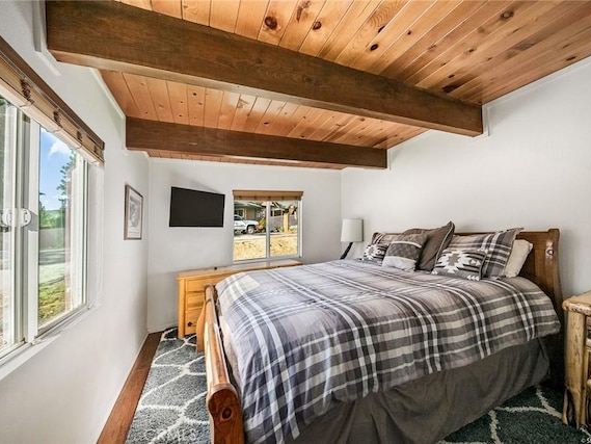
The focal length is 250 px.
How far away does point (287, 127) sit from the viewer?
2.66 meters

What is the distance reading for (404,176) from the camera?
3.29 meters

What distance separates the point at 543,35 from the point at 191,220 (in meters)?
3.67

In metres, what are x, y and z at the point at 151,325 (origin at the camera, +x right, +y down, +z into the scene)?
(-1.85, 1.33, 3.22)

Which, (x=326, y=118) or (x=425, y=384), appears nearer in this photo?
(x=425, y=384)

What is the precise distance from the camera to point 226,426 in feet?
3.01

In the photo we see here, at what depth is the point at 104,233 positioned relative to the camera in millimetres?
1716

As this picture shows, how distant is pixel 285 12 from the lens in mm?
1241

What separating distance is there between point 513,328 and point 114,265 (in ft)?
9.26

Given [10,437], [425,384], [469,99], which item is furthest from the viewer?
[469,99]

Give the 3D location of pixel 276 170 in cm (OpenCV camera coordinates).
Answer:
(-30, -84, 406)

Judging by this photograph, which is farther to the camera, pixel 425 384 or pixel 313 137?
pixel 313 137

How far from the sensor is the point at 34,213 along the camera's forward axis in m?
1.05

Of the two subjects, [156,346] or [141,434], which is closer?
[141,434]

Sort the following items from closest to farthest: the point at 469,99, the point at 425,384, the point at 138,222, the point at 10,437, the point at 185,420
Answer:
the point at 10,437
the point at 425,384
the point at 185,420
the point at 469,99
the point at 138,222

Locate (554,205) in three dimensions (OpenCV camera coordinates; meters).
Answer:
(2.03, -0.13, 1.95)

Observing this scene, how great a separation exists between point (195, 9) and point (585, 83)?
8.58 ft

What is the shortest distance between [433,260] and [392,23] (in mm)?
1890

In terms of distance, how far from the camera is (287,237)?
4.32 metres

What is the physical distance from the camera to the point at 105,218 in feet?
5.67

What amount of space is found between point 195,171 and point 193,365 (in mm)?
2451

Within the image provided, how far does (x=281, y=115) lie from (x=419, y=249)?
1.84m

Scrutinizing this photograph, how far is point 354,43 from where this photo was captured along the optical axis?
1.47 metres
